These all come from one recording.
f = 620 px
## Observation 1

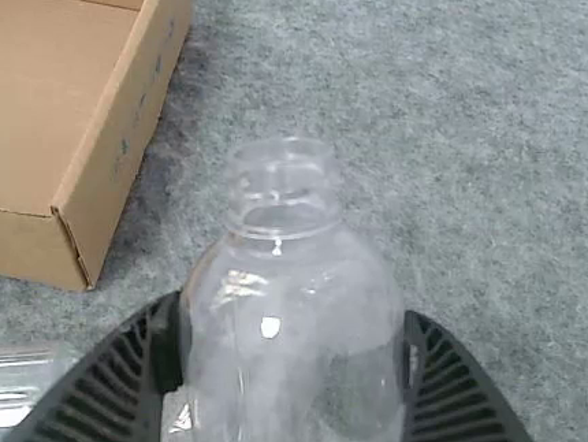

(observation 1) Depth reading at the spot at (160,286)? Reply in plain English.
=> Roughly 22.9 cm.
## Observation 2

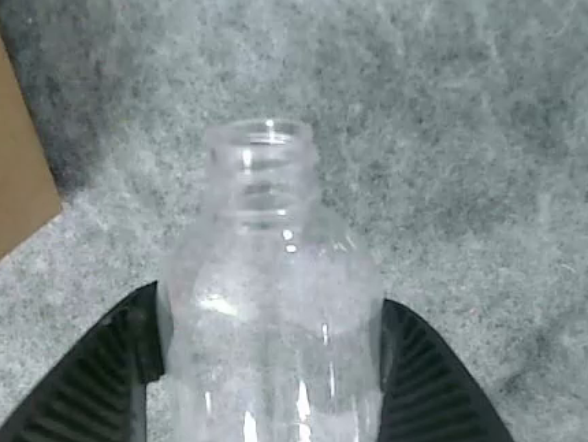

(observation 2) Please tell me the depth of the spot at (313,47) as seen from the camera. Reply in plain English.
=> Its depth is about 13.5 cm.
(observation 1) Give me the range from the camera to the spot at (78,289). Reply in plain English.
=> Maybe 22.4 cm.
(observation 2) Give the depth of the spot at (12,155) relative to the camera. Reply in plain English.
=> Depth: 12.2 cm.
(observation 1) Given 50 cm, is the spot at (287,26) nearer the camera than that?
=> Yes
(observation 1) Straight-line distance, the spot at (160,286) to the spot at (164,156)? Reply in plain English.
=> 6.0 cm
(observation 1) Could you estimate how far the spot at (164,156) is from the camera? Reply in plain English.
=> About 26.0 cm.
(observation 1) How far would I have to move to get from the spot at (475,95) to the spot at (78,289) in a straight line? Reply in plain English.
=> Looks like 19.5 cm.
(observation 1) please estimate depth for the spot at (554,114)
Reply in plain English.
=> Depth: 28.8 cm.
